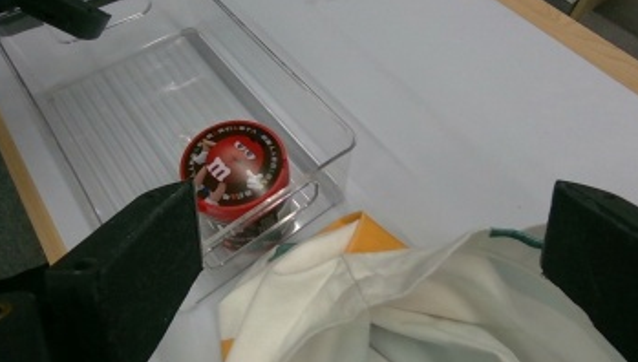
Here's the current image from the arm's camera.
[INFO] the spot at (17, 183) distance from lens: 34.1 centimetres
[INFO] the spot at (505, 287) distance to camera: 21.4 centimetres
[INFO] estimated depth of the spot at (125, 244): 6.7 centimetres
[INFO] closer to camera (the spot at (437, 28) vs the spot at (377, 105)): The spot at (377, 105)
[INFO] sensor-to-spot at (75, 0) distance: 23.1 centimetres
